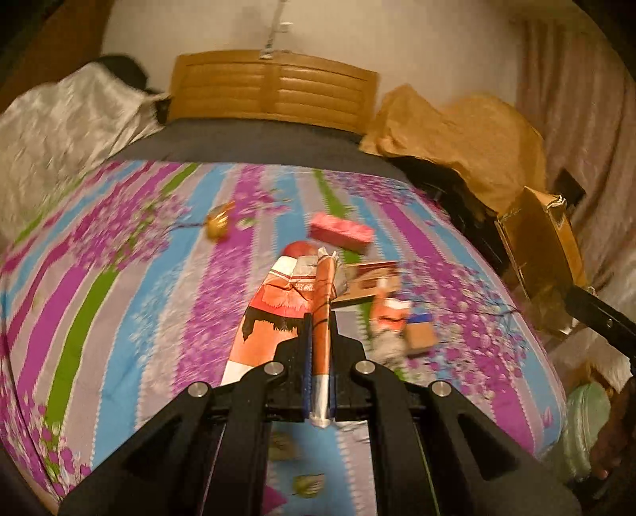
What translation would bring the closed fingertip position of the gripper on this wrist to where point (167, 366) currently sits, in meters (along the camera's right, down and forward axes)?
(-0.185, 0.091, 0.103)

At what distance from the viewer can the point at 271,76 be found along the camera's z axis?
4.250 ft

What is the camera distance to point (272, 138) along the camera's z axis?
1.113 m

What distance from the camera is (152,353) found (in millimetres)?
239

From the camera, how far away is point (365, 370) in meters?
0.075

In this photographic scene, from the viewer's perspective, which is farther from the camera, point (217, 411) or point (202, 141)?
point (202, 141)

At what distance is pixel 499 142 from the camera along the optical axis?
116.0 centimetres

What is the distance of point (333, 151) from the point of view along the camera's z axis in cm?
113.6

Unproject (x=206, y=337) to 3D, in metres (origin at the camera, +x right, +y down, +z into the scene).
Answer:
(-0.148, 0.096, 0.281)

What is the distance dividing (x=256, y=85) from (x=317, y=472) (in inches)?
74.12

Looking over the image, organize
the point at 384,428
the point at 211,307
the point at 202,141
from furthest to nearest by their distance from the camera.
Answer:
the point at 202,141
the point at 211,307
the point at 384,428

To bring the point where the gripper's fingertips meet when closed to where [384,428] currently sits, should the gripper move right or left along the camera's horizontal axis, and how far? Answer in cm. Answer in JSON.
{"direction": "right", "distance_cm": 1.7}

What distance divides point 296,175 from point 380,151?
0.673 metres

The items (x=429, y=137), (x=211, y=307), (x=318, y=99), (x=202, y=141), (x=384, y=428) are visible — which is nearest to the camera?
(x=384, y=428)

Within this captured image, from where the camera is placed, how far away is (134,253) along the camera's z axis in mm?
366

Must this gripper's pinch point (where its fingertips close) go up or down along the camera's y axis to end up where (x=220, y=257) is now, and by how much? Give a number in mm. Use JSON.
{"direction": "up", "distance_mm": 45}

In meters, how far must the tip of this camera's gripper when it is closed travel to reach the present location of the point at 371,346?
0.223

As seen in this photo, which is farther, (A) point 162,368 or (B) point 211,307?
(B) point 211,307

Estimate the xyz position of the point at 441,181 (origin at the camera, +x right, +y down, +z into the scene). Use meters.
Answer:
(0.770, -0.521, 1.362)

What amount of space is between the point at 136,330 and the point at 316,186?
2.099 feet

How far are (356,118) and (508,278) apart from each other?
1.541 m

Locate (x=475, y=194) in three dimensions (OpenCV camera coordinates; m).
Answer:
(0.912, -0.404, 1.189)

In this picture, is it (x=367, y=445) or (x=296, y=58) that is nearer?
(x=367, y=445)

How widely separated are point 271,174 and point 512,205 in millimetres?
1400

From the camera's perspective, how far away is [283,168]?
0.815m

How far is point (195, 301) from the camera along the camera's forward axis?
32.1 centimetres

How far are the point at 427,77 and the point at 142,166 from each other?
2.010 m
